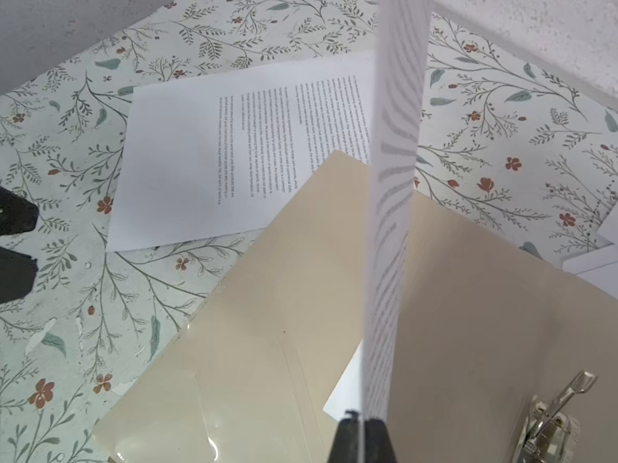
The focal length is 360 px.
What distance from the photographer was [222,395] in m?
0.282

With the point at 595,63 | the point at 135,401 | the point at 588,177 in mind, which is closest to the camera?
the point at 135,401

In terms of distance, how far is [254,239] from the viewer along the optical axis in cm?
34.4

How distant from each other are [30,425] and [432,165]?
39.4cm

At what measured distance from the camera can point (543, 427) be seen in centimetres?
23.0

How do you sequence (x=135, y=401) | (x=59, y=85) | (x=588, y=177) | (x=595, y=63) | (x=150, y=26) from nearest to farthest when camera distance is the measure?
(x=135, y=401) → (x=588, y=177) → (x=595, y=63) → (x=59, y=85) → (x=150, y=26)

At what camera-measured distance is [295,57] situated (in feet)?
1.504

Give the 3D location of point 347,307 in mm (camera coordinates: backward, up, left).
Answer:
(-297, -60, -35)

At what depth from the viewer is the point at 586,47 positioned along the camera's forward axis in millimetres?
384

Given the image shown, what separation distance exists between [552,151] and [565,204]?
62mm

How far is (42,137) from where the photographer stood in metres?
0.446

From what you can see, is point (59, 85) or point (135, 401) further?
point (59, 85)

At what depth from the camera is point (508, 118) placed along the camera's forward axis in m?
0.366

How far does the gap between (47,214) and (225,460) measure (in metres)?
0.289

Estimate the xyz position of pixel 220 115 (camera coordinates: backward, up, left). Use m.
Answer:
(-0.426, 0.124, 0.095)

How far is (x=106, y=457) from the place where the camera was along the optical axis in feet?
0.912

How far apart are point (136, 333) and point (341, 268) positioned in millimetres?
178

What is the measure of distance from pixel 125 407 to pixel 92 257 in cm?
13.9

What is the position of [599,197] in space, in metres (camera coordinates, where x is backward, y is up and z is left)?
(-0.306, 0.031, -0.284)

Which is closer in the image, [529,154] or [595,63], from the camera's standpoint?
[529,154]

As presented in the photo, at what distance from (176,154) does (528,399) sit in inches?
15.53

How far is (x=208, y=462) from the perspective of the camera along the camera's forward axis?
0.863 feet

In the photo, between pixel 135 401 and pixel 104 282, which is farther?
pixel 104 282
